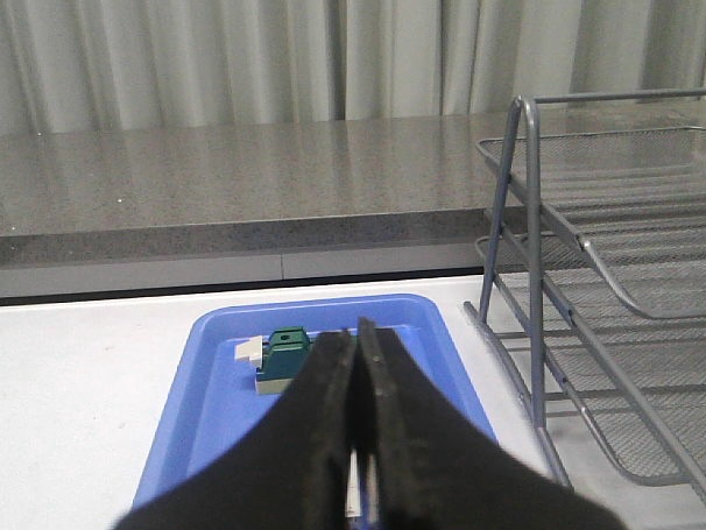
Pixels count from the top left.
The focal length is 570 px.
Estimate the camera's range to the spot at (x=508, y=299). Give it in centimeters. Roughly 54.9 cm
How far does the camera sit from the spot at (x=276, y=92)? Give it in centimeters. Roughly 118.2 cm
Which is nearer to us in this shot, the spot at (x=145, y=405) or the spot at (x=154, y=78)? The spot at (x=145, y=405)
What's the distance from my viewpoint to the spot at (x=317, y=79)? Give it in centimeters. Roughly 117.1 cm
